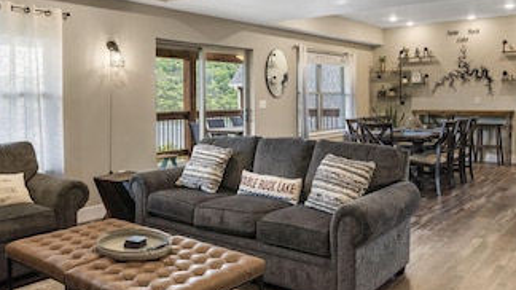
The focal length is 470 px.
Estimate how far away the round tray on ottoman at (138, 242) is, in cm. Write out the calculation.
Endpoints: (96, 244), (172, 244)
True size ~ 40.6 cm
Size in pixels = 172 - 96 = 76 px
Depth = focal length * true size / size in pixels = 470 * 40.6 / 76 = 251.1 cm
